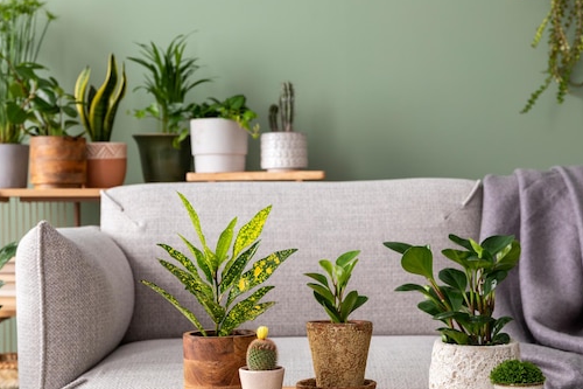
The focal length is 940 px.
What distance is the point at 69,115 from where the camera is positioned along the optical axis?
9.64 ft

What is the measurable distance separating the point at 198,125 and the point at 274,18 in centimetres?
52

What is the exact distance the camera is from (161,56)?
3237mm

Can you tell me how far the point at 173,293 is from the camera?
245 centimetres

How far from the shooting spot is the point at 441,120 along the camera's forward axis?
3233 mm

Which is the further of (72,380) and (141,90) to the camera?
(141,90)

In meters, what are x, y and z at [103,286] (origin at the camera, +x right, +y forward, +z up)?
(-0.42, 2.09, -0.20)

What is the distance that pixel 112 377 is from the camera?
1.93 meters

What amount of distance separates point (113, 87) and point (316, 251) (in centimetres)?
97

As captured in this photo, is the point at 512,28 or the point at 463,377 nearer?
the point at 463,377

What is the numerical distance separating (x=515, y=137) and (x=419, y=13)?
1.76ft

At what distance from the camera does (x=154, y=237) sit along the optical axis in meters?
2.48

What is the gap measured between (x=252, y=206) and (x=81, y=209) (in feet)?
2.99

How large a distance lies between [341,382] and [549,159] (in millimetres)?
1985

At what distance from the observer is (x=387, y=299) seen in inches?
96.6

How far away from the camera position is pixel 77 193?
2.88 m

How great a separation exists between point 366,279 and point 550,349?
0.56 m

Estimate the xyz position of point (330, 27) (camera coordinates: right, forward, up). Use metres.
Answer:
(0.13, 3.24, 0.57)

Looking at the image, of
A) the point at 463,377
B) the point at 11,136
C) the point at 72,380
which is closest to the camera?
the point at 463,377

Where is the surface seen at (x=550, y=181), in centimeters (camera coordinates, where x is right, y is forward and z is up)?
(71, 258, 3)

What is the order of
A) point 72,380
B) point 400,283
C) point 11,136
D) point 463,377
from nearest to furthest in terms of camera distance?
point 463,377 → point 72,380 → point 400,283 → point 11,136

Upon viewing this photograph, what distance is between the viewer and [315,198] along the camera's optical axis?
2.56 meters

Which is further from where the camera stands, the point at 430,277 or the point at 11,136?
the point at 11,136
